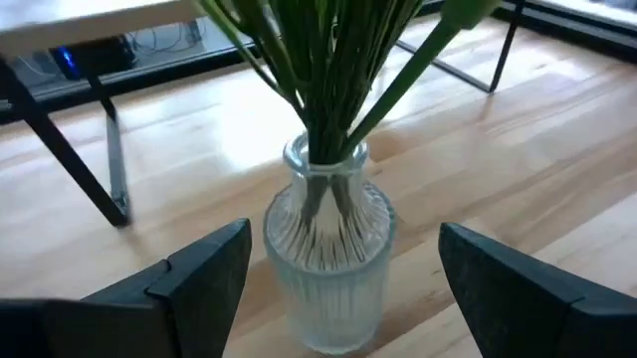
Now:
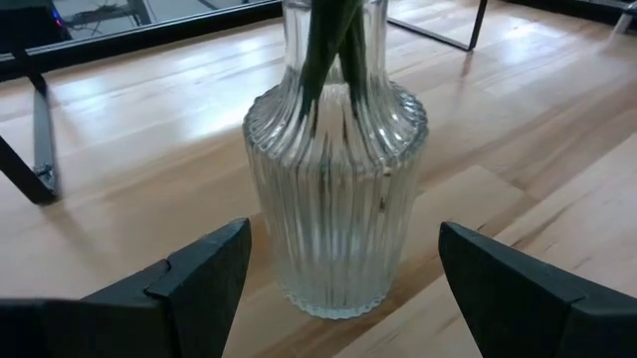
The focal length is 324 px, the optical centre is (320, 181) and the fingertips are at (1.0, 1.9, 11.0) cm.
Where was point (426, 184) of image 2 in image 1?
[427, 234]
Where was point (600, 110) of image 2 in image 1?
[605, 167]
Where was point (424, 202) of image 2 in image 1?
[422, 252]
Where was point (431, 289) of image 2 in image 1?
[418, 330]
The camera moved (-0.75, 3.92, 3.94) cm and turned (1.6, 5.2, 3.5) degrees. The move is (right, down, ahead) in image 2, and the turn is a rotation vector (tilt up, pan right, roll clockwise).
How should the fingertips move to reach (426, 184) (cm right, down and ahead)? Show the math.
In image 1: (427, 234)
Lens distortion: small
Without the rotation = (427, 234) rotated by (-1.6, -5.2, -3.5) degrees = (399, 236)
Shift in y = 236 − 184 = 52 px
Pixels from centre = 236 − 181 = 55 px
Depth = (focal length × move down − pixels from centre × move ahead) / shift = (324 × 3.92 − 55 × 3.94) / 52 = (1270.08 − 216.7) / 52 = 1053.38 / 52 = 20.3 cm
Right of the camera = (x − centre x) × depth / focal length = (426 − 320) × 20.3 / 324 = 6.6 cm
Down from the camera = (y − centre y) × depth / focal length = (184 − 181) × 20.3 / 324 = 0.2 cm
Offset = (right, down, depth) − fingertips = (6.6, 0.2, 20.3) − (1.0, 1.9, 11.0) = (5.6, -1.7, 9.3) cm
Between the fingers? no
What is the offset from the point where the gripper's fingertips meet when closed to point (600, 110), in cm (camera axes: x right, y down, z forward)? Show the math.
In image 1: (605, 167)
Lens distortion: small
Without the rotation = (605, 167) rotated by (-1.6, -5.2, -3.5) degrees = (555, 161)
Shift in y = 161 − 110 = 51 px
Pixels from centre = 161 − 181 = -20 px
Depth = (focal length × move down − pixels from centre × move ahead) / shift = (324 × 3.92 − (-20) × 3.94) / 51 = (1270.08 − (-78.8)) / 51 = 1348.88 / 51 = 26.4 cm
Right of the camera ≈ 23.2 cm
Down from the camera ≈ -5.9 cm
Offset = (right, down, depth) − fingertips = (23.2, -5.9, 26.4) − (1.0, 1.9, 11.0) = (22.2, -7.8, 15.4) cm
Between the fingers? no
